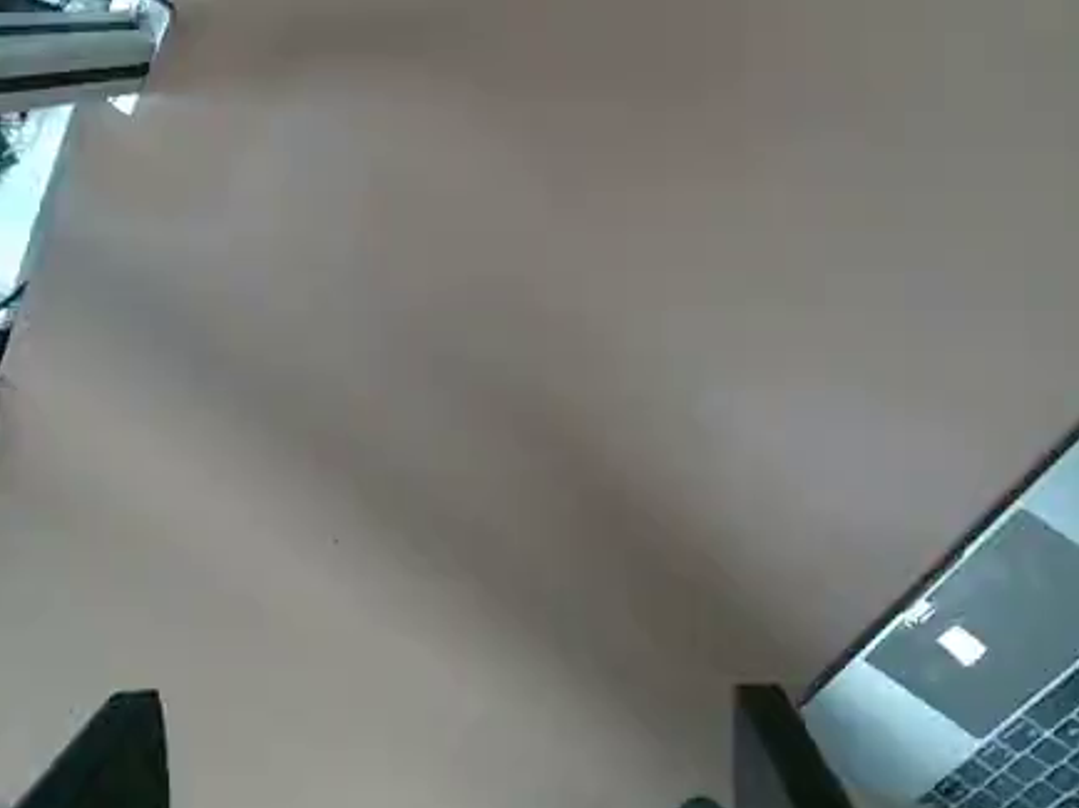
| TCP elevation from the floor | 41.5 cm |
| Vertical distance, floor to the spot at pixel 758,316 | 0.0 cm |
